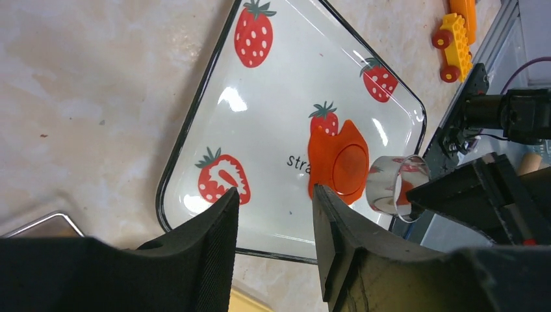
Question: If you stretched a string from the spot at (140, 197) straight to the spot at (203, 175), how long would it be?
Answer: 2.1 in

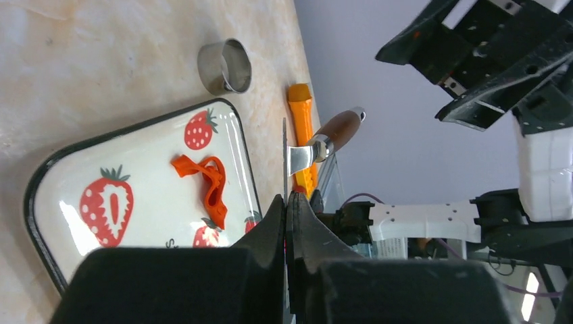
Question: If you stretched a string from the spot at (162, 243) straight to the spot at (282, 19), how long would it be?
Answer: 19.3 in

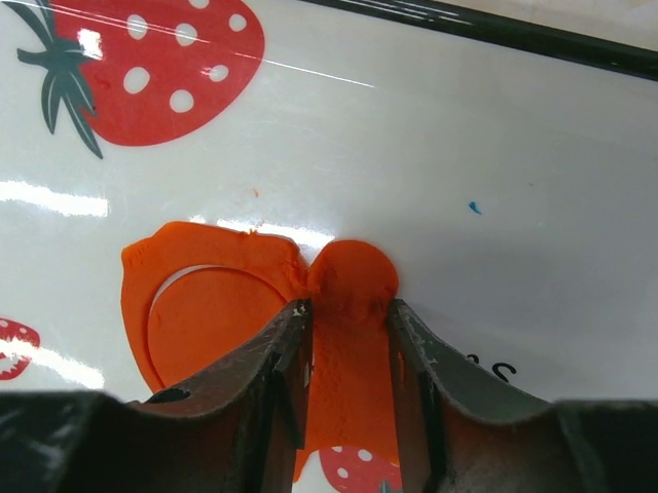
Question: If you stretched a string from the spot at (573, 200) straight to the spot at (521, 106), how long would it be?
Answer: 1.2 in

